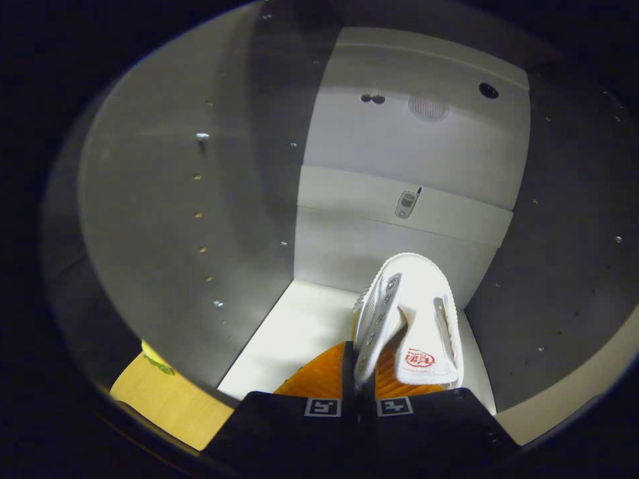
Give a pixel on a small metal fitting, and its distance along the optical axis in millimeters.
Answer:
(405, 203), 299 millimeters

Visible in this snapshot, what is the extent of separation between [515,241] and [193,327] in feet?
1.359

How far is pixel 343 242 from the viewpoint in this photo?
1.153 ft

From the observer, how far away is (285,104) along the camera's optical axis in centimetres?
20.7

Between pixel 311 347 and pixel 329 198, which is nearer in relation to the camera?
pixel 311 347

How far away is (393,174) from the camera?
289mm

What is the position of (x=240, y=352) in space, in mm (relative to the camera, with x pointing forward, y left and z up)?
(239, 112, -165)

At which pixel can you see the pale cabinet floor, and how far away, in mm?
(291, 338), 275 mm

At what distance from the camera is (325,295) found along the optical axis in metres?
0.379

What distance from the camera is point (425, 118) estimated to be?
24.4 centimetres

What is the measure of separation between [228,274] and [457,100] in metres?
0.403

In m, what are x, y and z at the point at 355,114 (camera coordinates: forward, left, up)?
(0.272, -0.043, 0.214)

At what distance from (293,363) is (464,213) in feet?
1.126

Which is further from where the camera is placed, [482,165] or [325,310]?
[325,310]

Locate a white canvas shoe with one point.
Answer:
(417,313)

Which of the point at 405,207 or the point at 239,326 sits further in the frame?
the point at 405,207

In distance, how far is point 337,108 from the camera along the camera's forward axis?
0.274 m

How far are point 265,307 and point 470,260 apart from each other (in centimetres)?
34.0

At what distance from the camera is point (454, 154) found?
250 mm

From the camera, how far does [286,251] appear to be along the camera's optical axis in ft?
1.147
